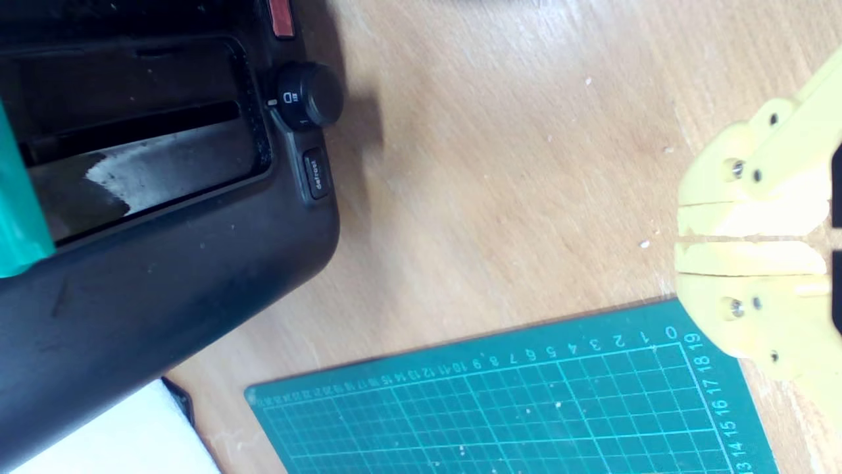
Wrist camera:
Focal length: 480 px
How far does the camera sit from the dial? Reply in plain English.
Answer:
25.9 centimetres, roughly.
